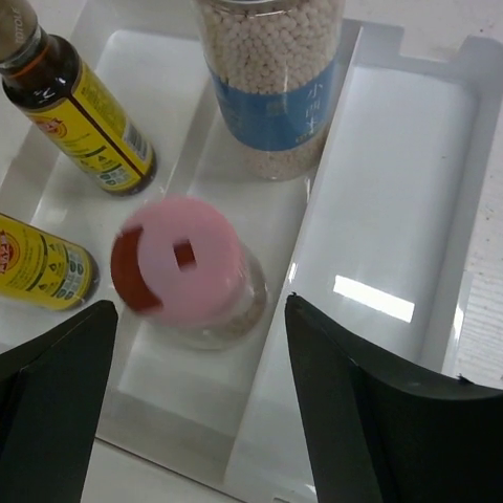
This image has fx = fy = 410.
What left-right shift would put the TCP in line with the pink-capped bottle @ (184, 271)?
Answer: It's 0.2 inches left.
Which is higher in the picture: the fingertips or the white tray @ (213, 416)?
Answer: In the picture, the fingertips appear higher than the white tray @ (213, 416).
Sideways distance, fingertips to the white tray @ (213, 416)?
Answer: Roughly 0.2 inches right.
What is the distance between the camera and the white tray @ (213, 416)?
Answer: It's roughly 9.2 inches from the lens.
